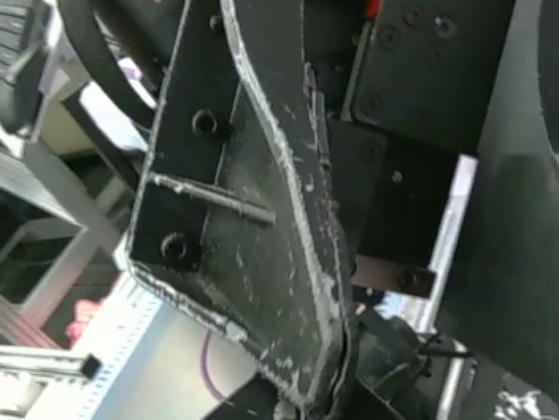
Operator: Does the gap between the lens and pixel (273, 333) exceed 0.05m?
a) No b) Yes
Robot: b
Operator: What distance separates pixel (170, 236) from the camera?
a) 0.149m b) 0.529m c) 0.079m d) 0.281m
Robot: a
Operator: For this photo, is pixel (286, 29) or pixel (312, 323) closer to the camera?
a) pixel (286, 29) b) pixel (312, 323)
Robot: b
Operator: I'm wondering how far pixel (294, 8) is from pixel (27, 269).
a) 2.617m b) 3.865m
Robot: a
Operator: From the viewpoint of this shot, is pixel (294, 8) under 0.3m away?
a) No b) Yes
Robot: b
